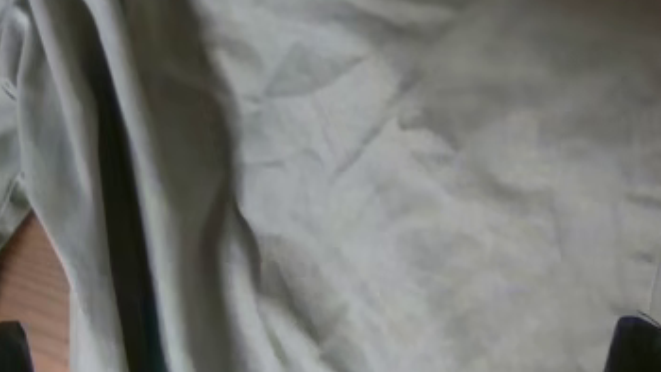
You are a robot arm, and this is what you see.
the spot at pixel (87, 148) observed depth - 20.4 cm
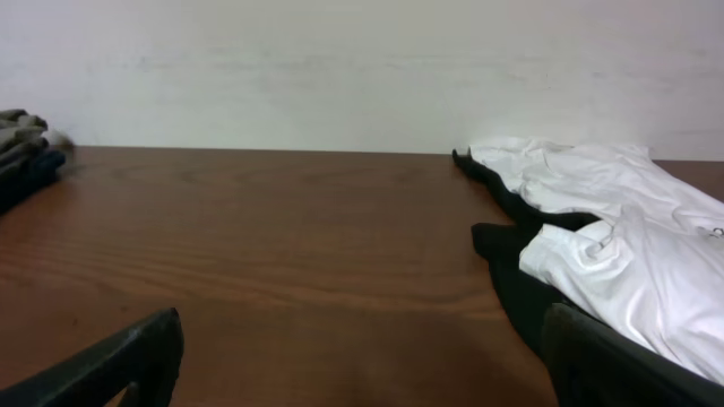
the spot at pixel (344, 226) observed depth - 43.9 cm
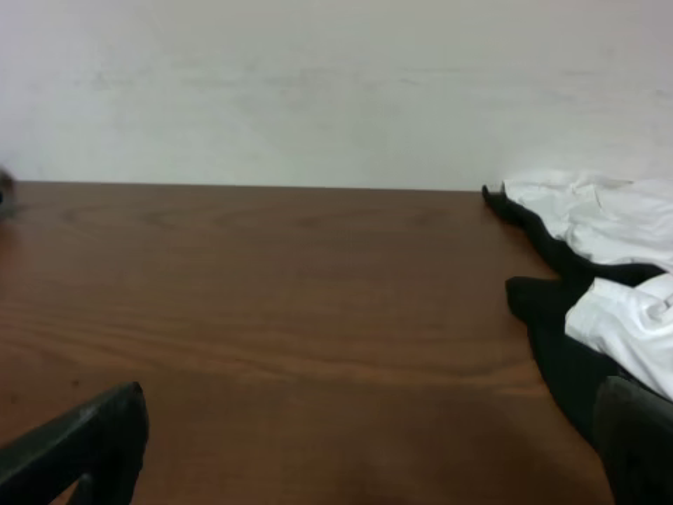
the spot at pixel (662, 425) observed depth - 7.1 cm
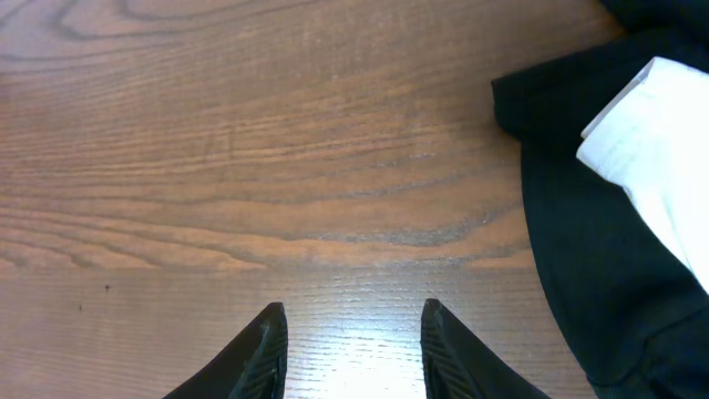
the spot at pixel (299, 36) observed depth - 26.9 cm
